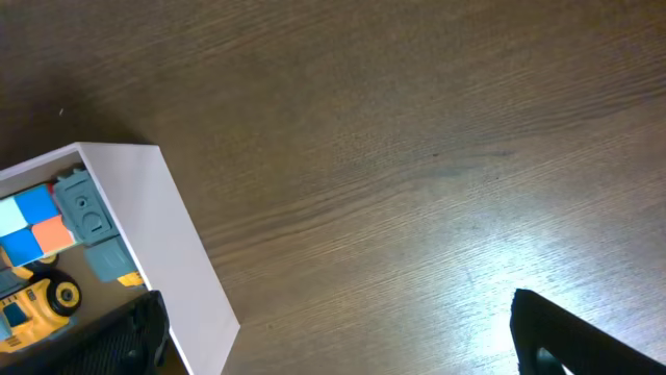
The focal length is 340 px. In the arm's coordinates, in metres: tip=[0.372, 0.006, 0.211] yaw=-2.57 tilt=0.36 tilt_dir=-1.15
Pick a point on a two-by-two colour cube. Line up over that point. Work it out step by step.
Two-by-two colour cube: pixel (35, 234)
Going straight down, the gripper lands at: (317, 205)
Offset right in the image ≈ -0.214 m
Offset up in the image ≈ -0.016 m
Image right, in the arm's axes = (cos(yaw), sin(yaw)) = (cos(-2.57), sin(-2.57)) = (-0.841, -0.541)
Image up, in the arm's axes = (-sin(yaw), cos(yaw)) = (0.541, -0.841)
Move = offset right × image right + offset up × image up = -0.214 × (-0.841, -0.541) + (-0.016) × (0.541, -0.841) = (0.171, 0.129) m
Target = tip + move = (0.372, 0.006) + (0.171, 0.129) = (0.543, 0.135) m
Length of the move = √(0.171² + 0.129²) = 0.214 m
Already lined up (within 0.02 m)? 0.214 ≥ 0.02, so no
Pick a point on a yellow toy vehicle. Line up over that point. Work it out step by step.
Yellow toy vehicle: pixel (40, 307)
Going straight down, the gripper lands at: (317, 205)
Offset right in the image ≈ -0.227 m
Offset up in the image ≈ -0.080 m
Image right, in the arm's axes = (cos(yaw), sin(yaw)) = (cos(-2.57), sin(-2.57)) = (-0.841, -0.541)
Image up, in the arm's axes = (-sin(yaw), cos(yaw)) = (0.541, -0.841)
Move = offset right × image right + offset up × image up = -0.227 × (-0.841, -0.541) + (-0.080) × (0.541, -0.841) = (0.148, 0.190) m
Target = tip + move = (0.372, 0.006) + (0.148, 0.190) = (0.520, 0.196) m
Length of the move = √(0.148² + 0.190²) = 0.241 m
Already lined up (within 0.02 m)? 0.241 ≥ 0.02, so no
